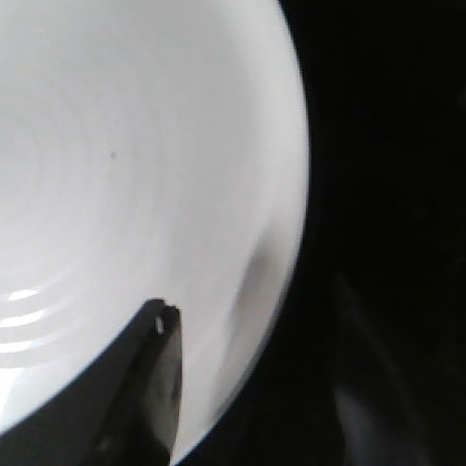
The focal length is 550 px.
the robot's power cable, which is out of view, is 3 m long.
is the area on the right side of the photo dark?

yes, it's almost completely black over there.

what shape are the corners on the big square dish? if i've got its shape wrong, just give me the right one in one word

round

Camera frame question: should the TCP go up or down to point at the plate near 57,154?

up

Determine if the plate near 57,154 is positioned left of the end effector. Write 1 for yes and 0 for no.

1

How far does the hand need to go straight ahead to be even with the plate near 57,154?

1.9 inches

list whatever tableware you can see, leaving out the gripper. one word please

plate

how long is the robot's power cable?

the power cable is 3 m long.

